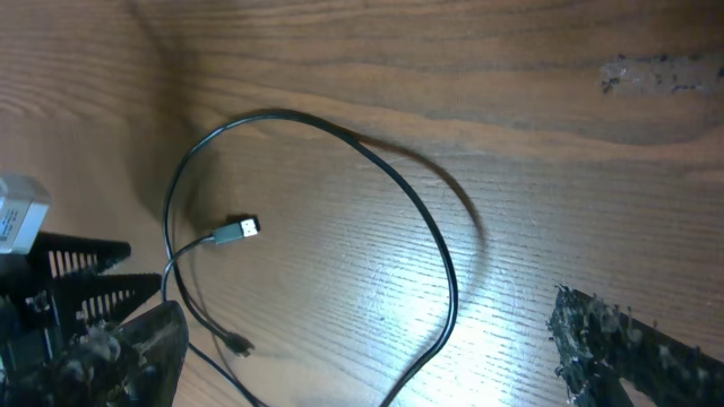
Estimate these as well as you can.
**Question:** What is the projected distance from the fingertips to the white plug along the approach direction? No need to be exact.
**Answer:** Looking down the gripper's axis, the fingertips are behind the white plug by 13 centimetres.

**Question:** Does the white plug lie on the left-hand or right-hand side of the gripper?
**Answer:** Relative to the gripper, the white plug is on the left.

